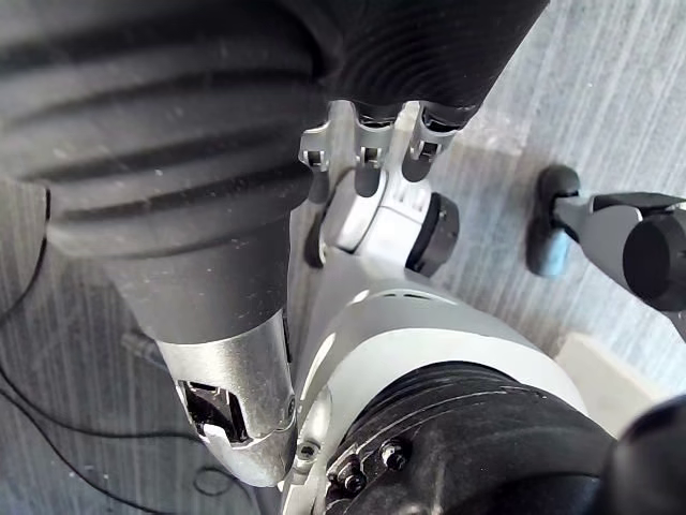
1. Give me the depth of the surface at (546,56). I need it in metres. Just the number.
0.504
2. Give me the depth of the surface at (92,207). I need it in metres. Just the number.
0.043
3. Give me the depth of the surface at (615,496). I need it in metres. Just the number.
0.064
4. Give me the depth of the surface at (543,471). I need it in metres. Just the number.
0.081
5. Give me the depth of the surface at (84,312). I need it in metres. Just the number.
0.668
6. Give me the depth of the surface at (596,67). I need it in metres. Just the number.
0.506
